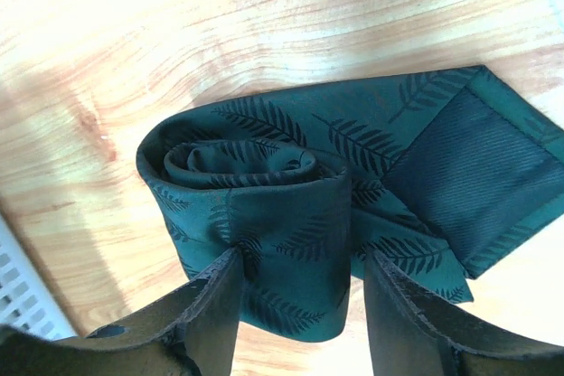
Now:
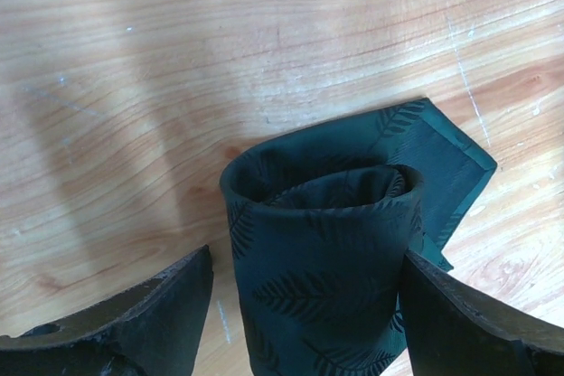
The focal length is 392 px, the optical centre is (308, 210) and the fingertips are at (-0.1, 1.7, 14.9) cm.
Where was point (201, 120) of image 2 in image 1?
[229, 63]
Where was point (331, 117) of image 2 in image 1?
[351, 73]
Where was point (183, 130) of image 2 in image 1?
[217, 72]
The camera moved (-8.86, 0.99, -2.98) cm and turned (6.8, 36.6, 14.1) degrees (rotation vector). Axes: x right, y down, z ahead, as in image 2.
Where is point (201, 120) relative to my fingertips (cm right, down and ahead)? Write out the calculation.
In image 1: (229, 63)
Lens distortion: small
Without the rotation = (229, 63) rotated by (-6.8, -36.6, -14.1) degrees = (-164, 131)
Parallax in x = -164 - 201 = -365 px
Pixels from centre = -164 - 308 = -472 px
Depth = (focal length × move right - pixels from centre × move ahead) / parallax = (392 × (-8.86) - (-472) × (-2.98)) / (-365) = (-3473.12 - 1406.56) / (-365) = -4879.68 / (-365) = 13.4 cm
Right of the camera = (x - centre x) × depth / focal length = (201 - 308) × 13.4 / 392 = -3.7 cm
Down from the camera = (y - centre y) × depth / focal length = (120 - 210) × 13.4 / 392 = -3.1 cm
Offset = (right, down, depth) - fingertips = (-3.7, -3.1, 13.4) - (-0.1, 1.7, 14.9) = (-3.6, -4.8, -1.5) cm
Between the fingers? no
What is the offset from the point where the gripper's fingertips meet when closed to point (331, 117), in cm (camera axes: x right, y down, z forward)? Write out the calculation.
In image 1: (351, 73)
Lens distortion: small
Without the rotation = (351, 73) rotated by (-6.8, -36.6, -14.1) degrees = (48, 133)
Parallax in x = 48 - 331 = -283 px
Pixels from centre = 48 - 308 = -260 px
Depth = (focal length × move right - pixels from centre × move ahead) / parallax = (392 × (-8.86) - (-260) × (-2.98)) / (-283) = (-3473.12 - 774.8) / (-283) = -4247.92 / (-283) = 15.0 cm
Right of the camera = (x - centre x) × depth / focal length = (331 - 308) × 15.0 / 392 = 0.9 cm
Down from the camera = (y - centre y) × depth / focal length = (117 - 210) × 15.0 / 392 = -3.6 cm
Offset = (right, down, depth) - fingertips = (0.9, -3.6, 15.0) - (-0.1, 1.7, 14.9) = (1.0, -5.3, 0.1) cm
Between the fingers? no
